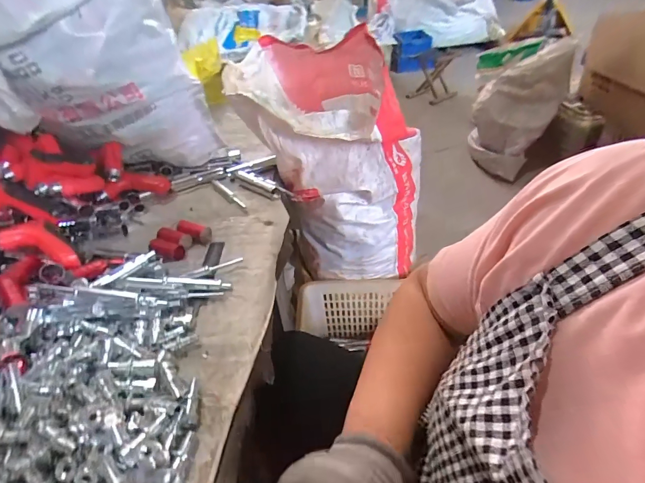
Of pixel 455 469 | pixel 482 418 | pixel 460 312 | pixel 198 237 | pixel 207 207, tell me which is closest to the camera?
pixel 482 418

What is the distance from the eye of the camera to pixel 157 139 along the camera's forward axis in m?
0.789

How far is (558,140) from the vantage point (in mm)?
1810

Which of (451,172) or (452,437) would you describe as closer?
(452,437)

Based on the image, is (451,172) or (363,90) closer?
(363,90)

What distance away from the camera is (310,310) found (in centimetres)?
105.5

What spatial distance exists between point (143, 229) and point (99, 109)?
0.255 metres

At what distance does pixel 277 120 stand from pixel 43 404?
1.695 ft

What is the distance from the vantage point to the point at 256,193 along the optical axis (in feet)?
2.533

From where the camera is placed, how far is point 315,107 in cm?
102.5

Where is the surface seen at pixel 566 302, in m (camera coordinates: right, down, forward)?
(0.141, 0.035, 0.201)

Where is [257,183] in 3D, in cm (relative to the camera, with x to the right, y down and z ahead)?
(-14.5, -13.1, 78.3)

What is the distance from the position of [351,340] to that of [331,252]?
0.354 metres

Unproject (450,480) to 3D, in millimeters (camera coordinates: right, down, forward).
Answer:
(92, 173, 253)

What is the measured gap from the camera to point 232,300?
0.536 meters

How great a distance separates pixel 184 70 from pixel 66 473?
771 mm

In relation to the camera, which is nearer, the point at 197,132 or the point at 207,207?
the point at 207,207

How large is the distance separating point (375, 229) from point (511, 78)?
1.542 metres

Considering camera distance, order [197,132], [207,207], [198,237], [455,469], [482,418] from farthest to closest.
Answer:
[197,132]
[207,207]
[198,237]
[455,469]
[482,418]

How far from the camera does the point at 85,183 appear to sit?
678mm

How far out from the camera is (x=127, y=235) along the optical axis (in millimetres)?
700

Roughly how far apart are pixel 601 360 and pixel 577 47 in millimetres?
2032

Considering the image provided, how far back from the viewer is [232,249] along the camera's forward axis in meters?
0.623
